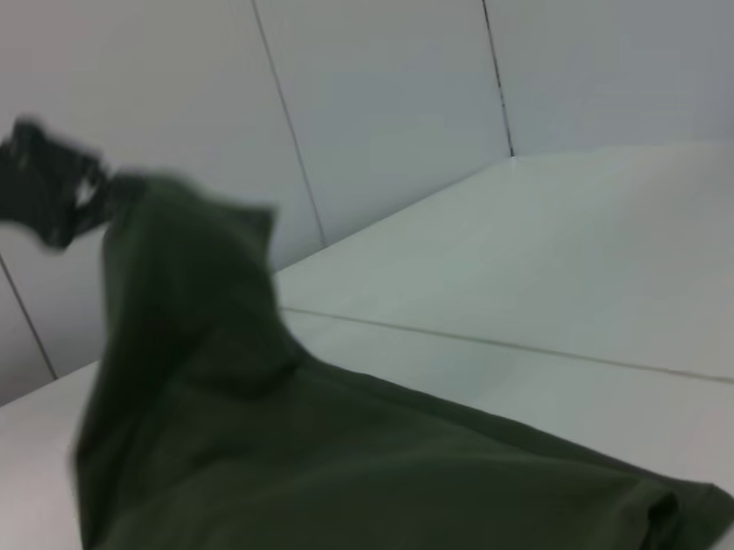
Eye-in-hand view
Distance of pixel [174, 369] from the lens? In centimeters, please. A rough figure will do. ~53 cm
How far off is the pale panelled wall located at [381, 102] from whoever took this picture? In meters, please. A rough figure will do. ~1.07 m
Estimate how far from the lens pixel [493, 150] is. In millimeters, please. ~1228 mm
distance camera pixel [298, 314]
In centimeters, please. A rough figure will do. ~77 cm
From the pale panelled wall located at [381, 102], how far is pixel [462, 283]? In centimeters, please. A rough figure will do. ~45 cm
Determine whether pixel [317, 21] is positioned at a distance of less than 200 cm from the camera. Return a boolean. true
